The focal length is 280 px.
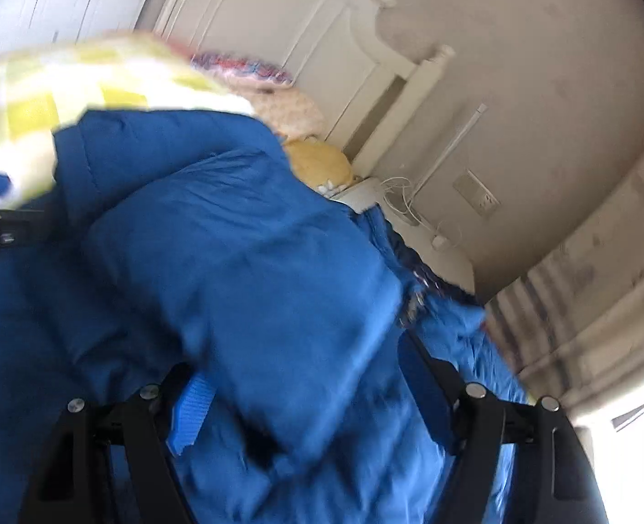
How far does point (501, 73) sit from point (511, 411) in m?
1.038

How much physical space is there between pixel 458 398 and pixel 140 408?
92mm

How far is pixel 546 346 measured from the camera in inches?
21.08

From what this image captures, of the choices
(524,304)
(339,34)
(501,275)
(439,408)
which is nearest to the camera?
(439,408)

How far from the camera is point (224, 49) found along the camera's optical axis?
0.948 m

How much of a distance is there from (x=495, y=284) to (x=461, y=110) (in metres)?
0.665

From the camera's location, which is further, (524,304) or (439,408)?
(524,304)

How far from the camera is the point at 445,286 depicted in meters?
0.281

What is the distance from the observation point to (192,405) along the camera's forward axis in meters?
0.076

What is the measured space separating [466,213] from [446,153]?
226mm

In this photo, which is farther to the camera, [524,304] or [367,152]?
[367,152]

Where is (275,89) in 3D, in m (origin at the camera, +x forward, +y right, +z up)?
(0.778, -0.146, 0.556)

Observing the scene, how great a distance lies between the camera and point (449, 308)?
256 millimetres

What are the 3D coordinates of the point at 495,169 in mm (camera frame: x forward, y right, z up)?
(801, 602, 319)

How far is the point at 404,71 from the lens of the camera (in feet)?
2.489

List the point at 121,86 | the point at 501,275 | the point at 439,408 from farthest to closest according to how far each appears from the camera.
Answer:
the point at 501,275 → the point at 121,86 → the point at 439,408

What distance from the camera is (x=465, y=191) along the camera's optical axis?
88.5 cm

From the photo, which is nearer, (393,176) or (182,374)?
(182,374)

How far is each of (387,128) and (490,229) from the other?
1.694 feet

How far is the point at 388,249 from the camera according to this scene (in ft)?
0.927

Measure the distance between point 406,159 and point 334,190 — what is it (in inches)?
14.11

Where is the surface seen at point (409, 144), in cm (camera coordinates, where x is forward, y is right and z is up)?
(89.3, 30.7, 41.2)

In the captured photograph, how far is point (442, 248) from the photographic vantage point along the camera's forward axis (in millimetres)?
845
